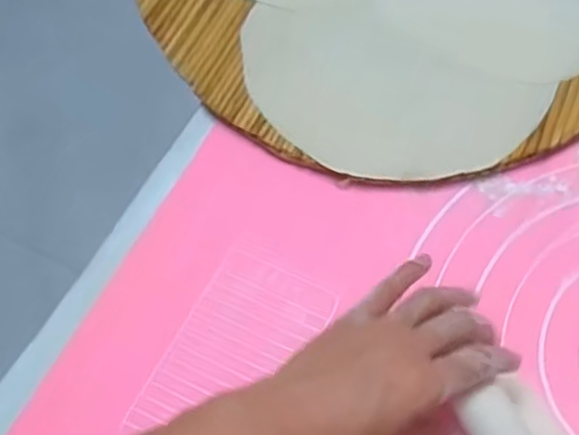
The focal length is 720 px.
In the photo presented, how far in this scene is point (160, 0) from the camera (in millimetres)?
606

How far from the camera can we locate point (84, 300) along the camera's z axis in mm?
518

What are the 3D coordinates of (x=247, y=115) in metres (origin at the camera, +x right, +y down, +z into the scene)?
(-0.028, -0.074, 0.547)

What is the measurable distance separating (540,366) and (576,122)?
0.182m

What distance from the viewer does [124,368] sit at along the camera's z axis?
0.481 m

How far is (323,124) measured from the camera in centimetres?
53.4

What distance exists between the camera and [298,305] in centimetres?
49.4

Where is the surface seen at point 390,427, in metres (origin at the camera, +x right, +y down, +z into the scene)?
(0.051, 0.104, 0.349)

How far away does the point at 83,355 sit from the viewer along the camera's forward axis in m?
0.488

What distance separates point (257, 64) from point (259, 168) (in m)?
0.088

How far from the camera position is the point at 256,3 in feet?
1.955

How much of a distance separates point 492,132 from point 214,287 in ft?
0.741

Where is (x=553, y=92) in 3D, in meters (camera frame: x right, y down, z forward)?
(0.196, -0.092, 0.519)

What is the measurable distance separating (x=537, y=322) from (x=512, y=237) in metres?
0.064

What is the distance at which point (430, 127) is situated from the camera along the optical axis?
20.66 inches

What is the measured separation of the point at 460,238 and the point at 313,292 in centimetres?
10.9

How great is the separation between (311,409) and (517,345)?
17.4 cm

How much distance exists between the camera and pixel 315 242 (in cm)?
50.9
